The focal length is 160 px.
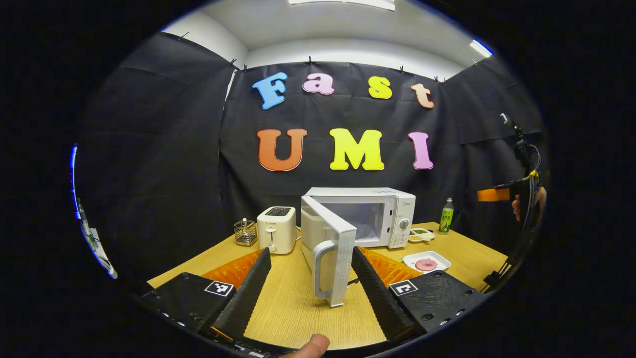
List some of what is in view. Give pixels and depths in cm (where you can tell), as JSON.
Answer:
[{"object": "white toaster", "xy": [276, 229], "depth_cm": 49.4}, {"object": "wire holder", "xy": [245, 231]}, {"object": "white microwave", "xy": [383, 213], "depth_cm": 52.5}]

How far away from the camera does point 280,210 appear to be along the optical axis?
0.642 meters

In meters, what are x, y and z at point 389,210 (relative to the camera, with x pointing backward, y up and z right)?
(-0.516, -0.126, 0.251)

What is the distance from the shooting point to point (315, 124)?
94.0 cm

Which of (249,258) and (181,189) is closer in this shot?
(249,258)

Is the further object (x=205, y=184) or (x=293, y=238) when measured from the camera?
(x=205, y=184)

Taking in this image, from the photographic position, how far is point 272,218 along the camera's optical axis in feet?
1.661

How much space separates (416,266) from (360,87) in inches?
47.08

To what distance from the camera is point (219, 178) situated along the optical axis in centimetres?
91.4

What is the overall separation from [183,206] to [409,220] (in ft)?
3.533

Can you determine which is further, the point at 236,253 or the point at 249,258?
the point at 236,253

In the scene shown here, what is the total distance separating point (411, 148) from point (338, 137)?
0.487 m

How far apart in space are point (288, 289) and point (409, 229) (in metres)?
0.462

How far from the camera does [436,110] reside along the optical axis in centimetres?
87.3

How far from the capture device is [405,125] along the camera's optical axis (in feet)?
2.974

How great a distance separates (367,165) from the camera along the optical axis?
2.999 feet

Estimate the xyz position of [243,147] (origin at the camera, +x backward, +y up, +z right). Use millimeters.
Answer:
(-938, 231, -481)

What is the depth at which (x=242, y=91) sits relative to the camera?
0.929m
